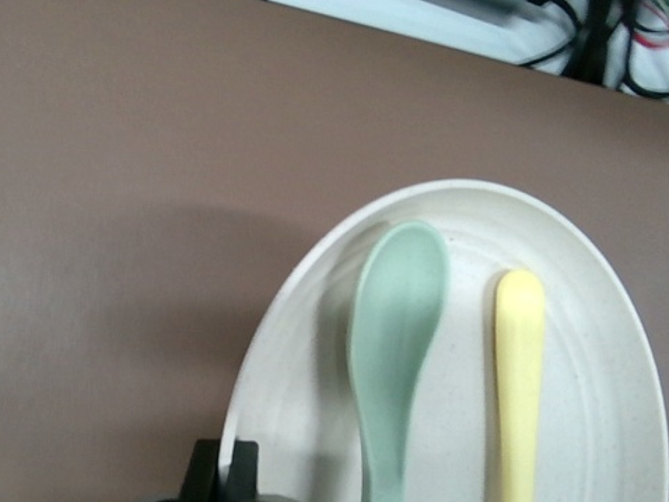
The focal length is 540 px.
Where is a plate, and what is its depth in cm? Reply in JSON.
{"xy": [601, 481], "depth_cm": 20.4}
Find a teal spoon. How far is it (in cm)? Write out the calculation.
Pixel: (402, 288)
Edges: (362, 485), (415, 220)
Span in pixels = sqrt((415 - 362)^2 + (485 - 220)^2) = 270 px
True span ≈ 8.6 cm
Distance = focal length * true span / span in pixels = 540 * 8.6 / 270 = 17.2 cm
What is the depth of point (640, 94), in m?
0.388
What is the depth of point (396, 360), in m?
0.174
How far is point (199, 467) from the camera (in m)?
0.143
